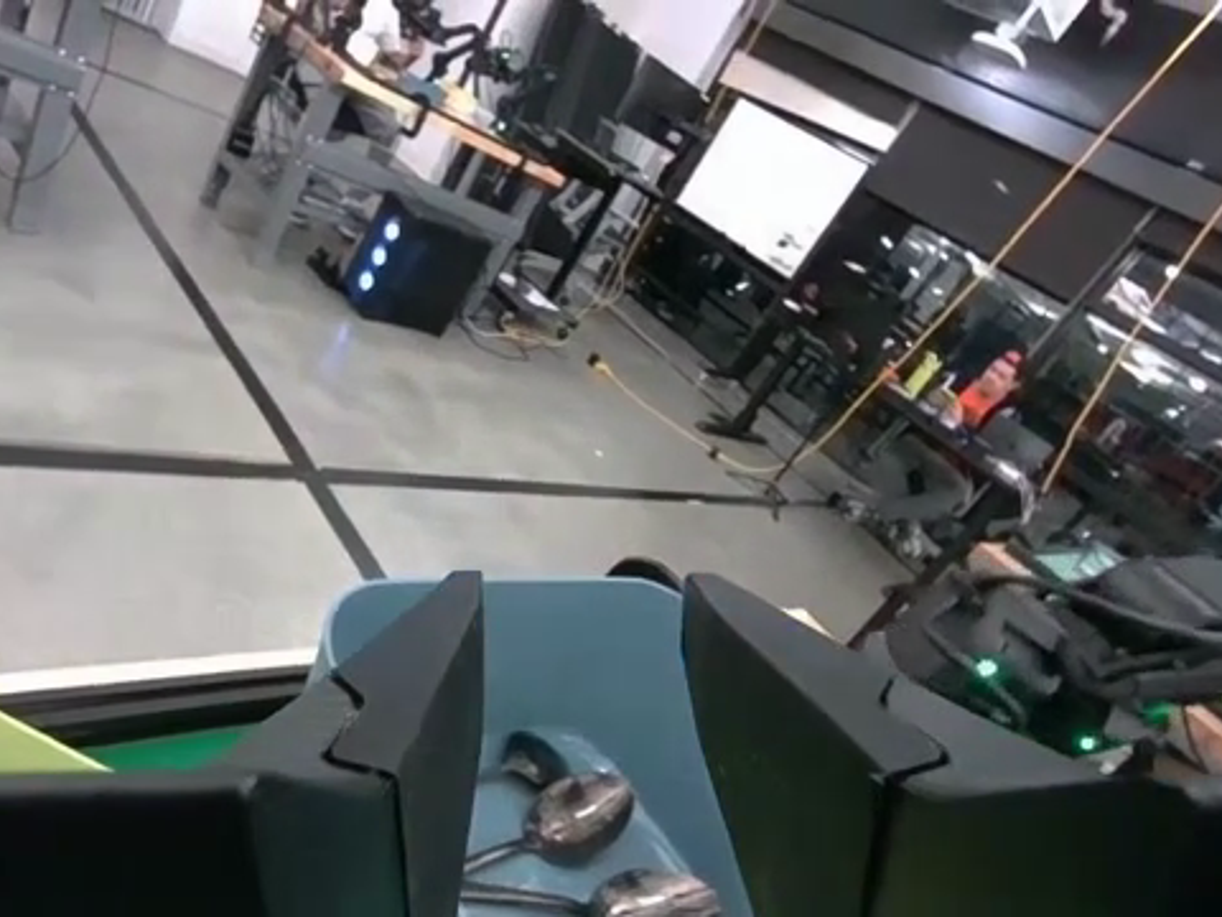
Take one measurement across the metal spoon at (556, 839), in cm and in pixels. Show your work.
Real span ≈ 3.7 cm
Endpoints: (530, 809), (579, 864)
Span in pixels = √((579 − 530)² + (864 − 809)²) = 74 px
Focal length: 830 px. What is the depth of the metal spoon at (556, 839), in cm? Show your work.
Depth = focal length × real span / span in pixels = 830 × 3.7 / 74 = 41.5 cm
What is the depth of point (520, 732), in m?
0.485
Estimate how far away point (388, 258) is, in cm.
321.0
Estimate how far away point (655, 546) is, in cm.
295.4
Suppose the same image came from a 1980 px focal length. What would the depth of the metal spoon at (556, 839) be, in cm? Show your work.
Depth = focal length × real span / span in pixels = 1980 × 3.7 / 74 = 99.0 cm
